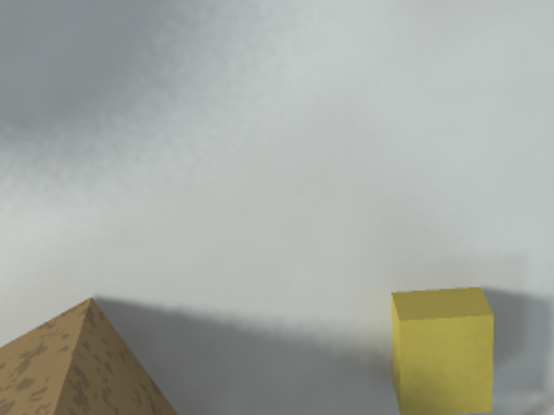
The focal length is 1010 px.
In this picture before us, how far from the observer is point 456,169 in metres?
0.227

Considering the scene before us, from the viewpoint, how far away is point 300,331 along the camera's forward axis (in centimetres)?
24.1

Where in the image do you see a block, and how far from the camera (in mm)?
(443, 351), 228 mm

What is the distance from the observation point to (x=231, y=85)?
21.9 centimetres

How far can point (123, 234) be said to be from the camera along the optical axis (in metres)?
0.231

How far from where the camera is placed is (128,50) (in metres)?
0.215

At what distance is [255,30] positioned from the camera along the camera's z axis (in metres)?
0.214

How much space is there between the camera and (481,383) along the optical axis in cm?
23.1

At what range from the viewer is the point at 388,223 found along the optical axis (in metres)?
0.232

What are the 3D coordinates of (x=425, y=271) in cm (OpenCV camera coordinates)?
(3.4, 1.5, 23.6)
